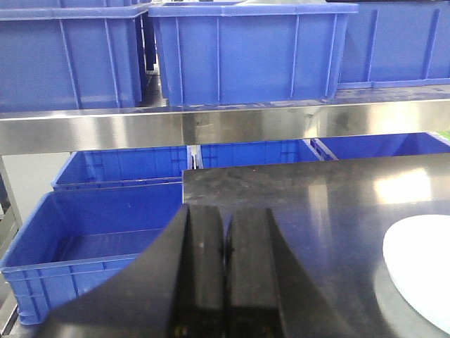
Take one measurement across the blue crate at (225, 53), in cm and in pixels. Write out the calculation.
True span ≈ 32.9 cm
Edge pixels: (158, 53), (342, 53)
Span in the image = 342 - 158 = 184 px
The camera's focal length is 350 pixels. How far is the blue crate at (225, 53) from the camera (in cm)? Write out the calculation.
Depth = focal length * true span / span in the image = 350 * 32.9 / 184 = 62.6 cm
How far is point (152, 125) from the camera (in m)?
0.557
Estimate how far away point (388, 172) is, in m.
0.572
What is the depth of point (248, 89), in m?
0.640
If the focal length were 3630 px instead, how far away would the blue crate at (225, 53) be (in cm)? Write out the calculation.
Depth = focal length * true span / span in the image = 3630 * 32.9 / 184 = 649.1 cm
